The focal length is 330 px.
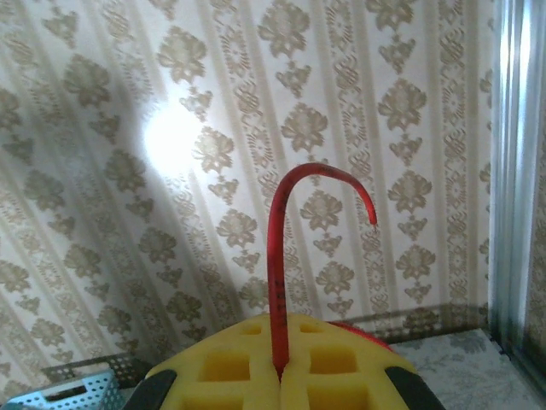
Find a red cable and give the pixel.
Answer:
(275, 256)

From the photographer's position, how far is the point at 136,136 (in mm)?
491

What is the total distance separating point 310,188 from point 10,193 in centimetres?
48.0

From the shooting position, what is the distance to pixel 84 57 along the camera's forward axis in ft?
1.470

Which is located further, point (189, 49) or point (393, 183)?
point (393, 183)

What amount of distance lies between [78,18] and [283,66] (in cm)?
27.5

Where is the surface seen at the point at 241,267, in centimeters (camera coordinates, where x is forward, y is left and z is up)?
(58.1, 5.9, -11.0)

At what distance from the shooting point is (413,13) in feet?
1.388

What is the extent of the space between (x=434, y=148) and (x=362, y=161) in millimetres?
108

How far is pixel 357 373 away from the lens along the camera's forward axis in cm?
6.3

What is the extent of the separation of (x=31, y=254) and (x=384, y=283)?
2.039ft

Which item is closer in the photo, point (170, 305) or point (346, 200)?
point (346, 200)

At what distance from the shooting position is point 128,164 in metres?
0.508

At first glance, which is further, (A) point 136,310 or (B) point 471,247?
(A) point 136,310

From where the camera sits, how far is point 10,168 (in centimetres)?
51.1

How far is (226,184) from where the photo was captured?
52.1 cm

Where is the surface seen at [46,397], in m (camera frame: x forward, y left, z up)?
(0.618, 0.429, -0.361)

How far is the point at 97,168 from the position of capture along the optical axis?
511 mm
